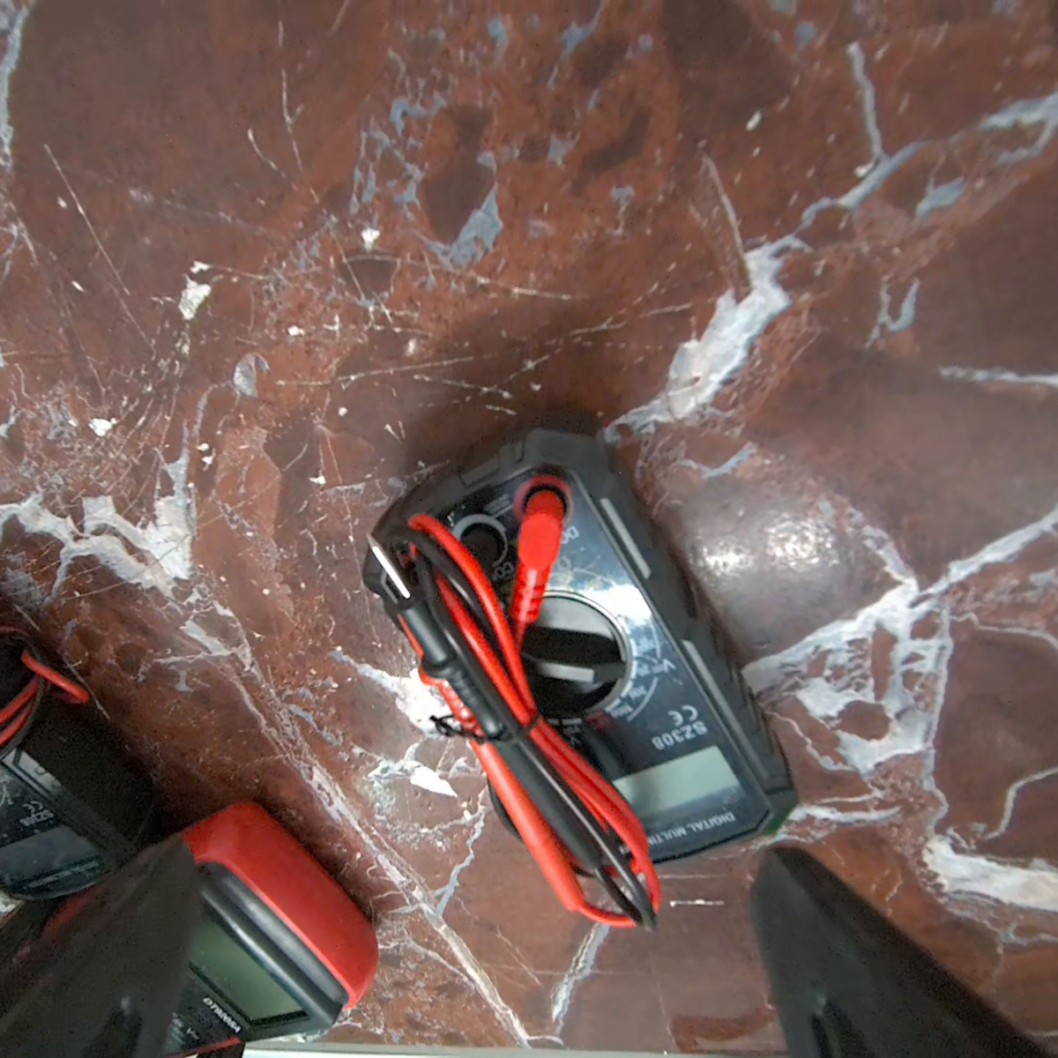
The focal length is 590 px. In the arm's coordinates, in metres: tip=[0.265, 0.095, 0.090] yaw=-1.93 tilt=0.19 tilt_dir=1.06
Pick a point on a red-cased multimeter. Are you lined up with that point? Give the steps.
Red-cased multimeter: at (286, 942)
Spot straight below the gripper: (506, 711)
Gap right in the image ≈ -0.079 m
Gap up in the image ≈ -0.130 m
Image right, in the arm's axes = (cos(yaw), sin(yaw)) = (cos(-1.93), sin(-1.93)) = (-0.352, -0.936)
Image up, in the arm's axes = (-sin(yaw), cos(yaw)) = (0.936, -0.352)
Move = gap right · image right + gap up · image up = -0.079 · (-0.352, -0.936) + (-0.130) · (0.936, -0.352) = (-0.094, 0.120) m
Target = tip + move = (0.265, 0.095) + (-0.094, 0.120) = (0.171, 0.215) m
Length of the move = √((-0.094)² + 0.120²) = 0.152 m
Lined up (within 0.02 m)? 0.152 ≥ 0.02, so no
